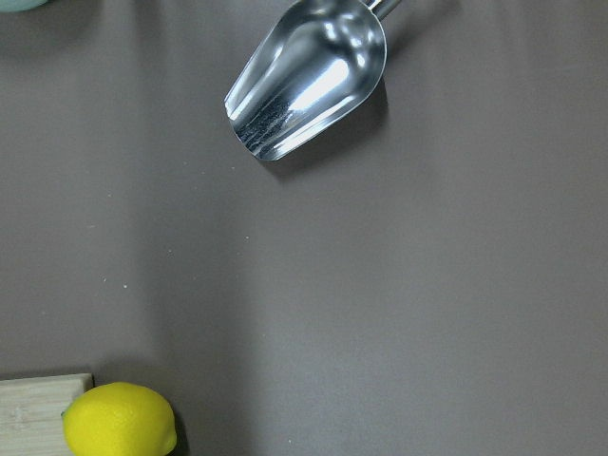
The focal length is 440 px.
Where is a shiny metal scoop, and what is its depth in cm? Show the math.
Position in the image: (317, 66)
Edges: (270, 32), (359, 104)
Span in the image = √((359 - 270)² + (104 - 32)²) = 114 px
Real span ≈ 9.5 cm
Distance = focal length · real span / span in the image = 440 · 9.5 / 114 = 36.7 cm
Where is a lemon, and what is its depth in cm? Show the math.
Position in the image: (119, 418)
Edges: (63, 418), (174, 418)
Span in the image = 174 - 63 = 111 px
Real span ≈ 8.5 cm
Distance = focal length · real span / span in the image = 440 · 8.5 / 111 = 33.7 cm
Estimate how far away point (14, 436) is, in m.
0.383
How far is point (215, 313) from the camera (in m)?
0.391
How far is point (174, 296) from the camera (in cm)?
39.4
